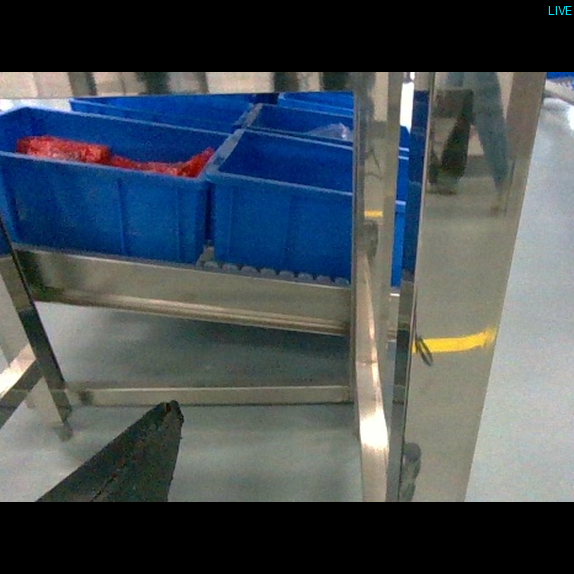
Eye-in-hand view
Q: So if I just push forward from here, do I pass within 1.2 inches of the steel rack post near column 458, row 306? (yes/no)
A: no
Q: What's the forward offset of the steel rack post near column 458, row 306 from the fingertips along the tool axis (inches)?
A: 4.3
